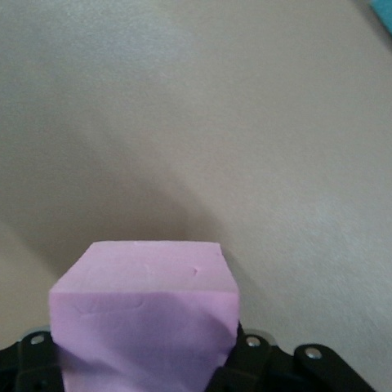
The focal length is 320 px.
Are the camera and the surface at [272, 341] separated by more than 10 cm? (yes/no)
Answer: Yes
What's the distance to the pink block at pixel [144, 323] from the camera position?
Answer: Roughly 10.6 cm
Report the depth value at the surface at [65, 136].
Answer: Roughly 17.8 cm
How far from the camera would you say the surface at [65, 257] is?
Answer: Roughly 18.9 cm
From the surface at [175, 203], how far is the pink block at pixel [144, 323]?
Answer: Roughly 8.7 cm
Looking at this photo, what's the depth of the surface at [378, 139]?
Answer: Roughly 17.7 cm
How far away does the surface at [175, 203] sit from the point where this was shot?
Answer: Roughly 18.4 cm
Checking: how far is the surface at [305, 85] from my camera right now?
Answer: Roughly 17.3 cm
